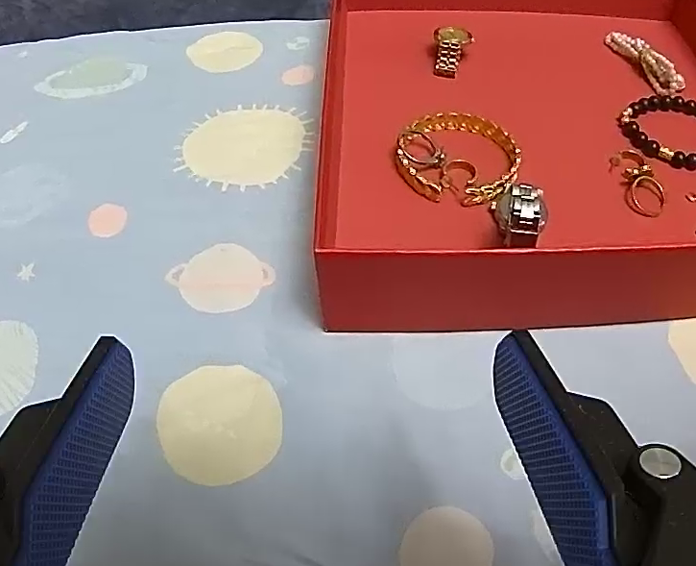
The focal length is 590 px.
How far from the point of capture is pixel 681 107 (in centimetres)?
29.0

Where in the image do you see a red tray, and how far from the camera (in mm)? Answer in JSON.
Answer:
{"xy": [583, 288], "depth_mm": 199}

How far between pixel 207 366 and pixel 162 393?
0.065ft

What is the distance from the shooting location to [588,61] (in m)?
0.321

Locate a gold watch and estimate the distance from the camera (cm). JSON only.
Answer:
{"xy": [448, 50], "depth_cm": 31.0}

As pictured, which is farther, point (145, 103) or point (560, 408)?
point (145, 103)

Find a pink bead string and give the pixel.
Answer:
(645, 58)

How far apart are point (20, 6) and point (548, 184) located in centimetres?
86.2

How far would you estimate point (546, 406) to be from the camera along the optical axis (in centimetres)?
9.2

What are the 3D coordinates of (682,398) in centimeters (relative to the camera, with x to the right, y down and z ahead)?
(12.7, 4.8, 20.0)

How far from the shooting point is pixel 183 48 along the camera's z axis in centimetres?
34.2

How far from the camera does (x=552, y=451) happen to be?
88 millimetres

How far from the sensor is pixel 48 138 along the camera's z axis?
0.296 metres

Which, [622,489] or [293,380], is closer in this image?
[622,489]

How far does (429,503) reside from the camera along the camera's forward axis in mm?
186

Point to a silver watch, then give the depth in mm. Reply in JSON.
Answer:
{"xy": [522, 213], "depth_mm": 218}

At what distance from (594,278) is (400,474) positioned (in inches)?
3.66

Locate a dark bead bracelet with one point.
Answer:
(679, 132)

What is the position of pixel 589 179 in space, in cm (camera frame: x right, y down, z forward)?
(11.7, -4.7, 26.7)

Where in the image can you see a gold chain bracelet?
(458,159)

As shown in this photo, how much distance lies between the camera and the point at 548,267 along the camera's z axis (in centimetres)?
18.9

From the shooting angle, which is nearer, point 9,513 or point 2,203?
point 9,513

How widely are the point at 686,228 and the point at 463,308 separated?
127 millimetres
